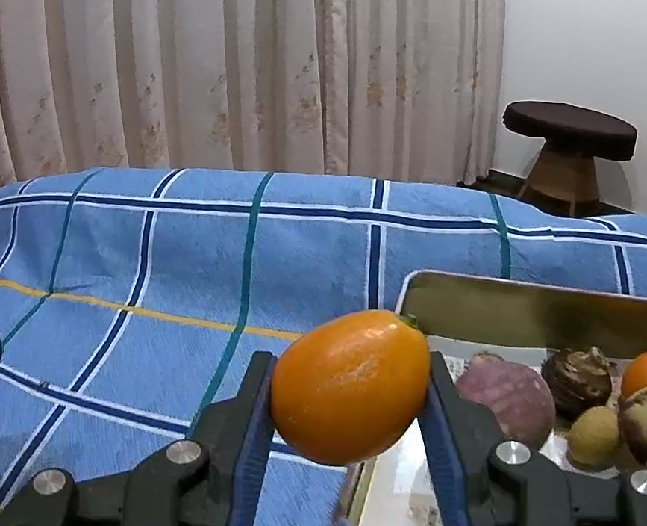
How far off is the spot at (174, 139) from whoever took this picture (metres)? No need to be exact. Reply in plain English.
In this image, the depth of the spot at (174, 139) is roughly 1.12 metres.

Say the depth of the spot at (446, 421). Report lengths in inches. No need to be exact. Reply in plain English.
The estimated depth of the spot at (446, 421) from the camera is 3 inches.

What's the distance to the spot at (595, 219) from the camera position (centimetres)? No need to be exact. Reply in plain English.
Measured from the camera, the spot at (595, 219) is 26 centimetres away.

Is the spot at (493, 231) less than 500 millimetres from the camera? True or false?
True

